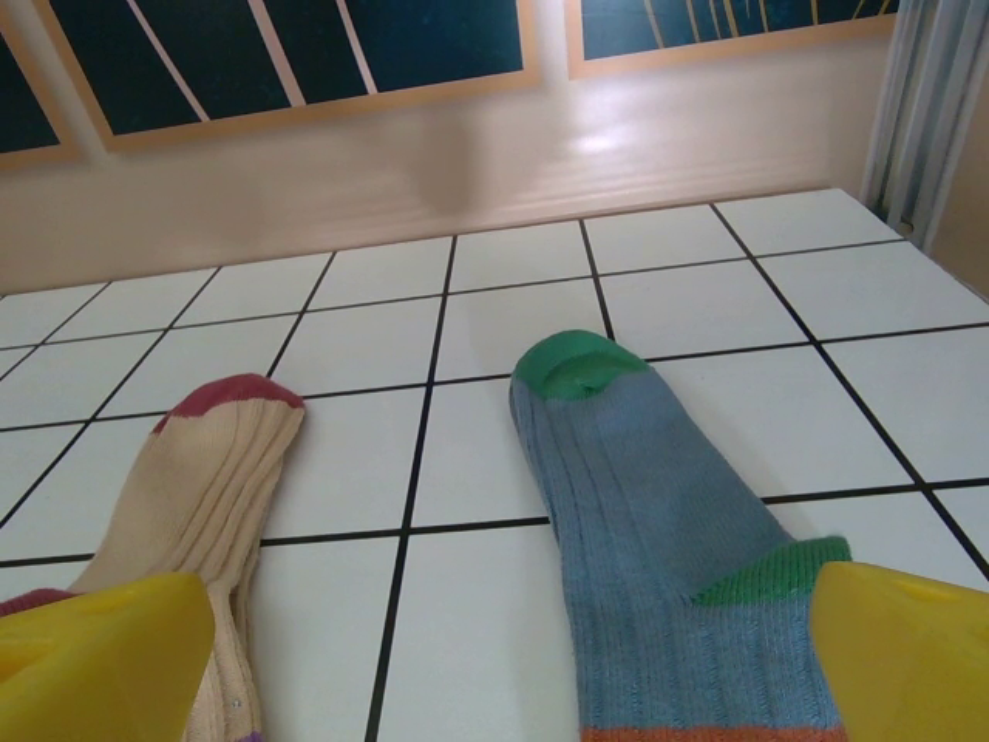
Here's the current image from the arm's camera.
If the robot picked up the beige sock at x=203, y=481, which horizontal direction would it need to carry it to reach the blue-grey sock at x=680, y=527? right
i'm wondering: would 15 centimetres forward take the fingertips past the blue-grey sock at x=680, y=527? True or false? True
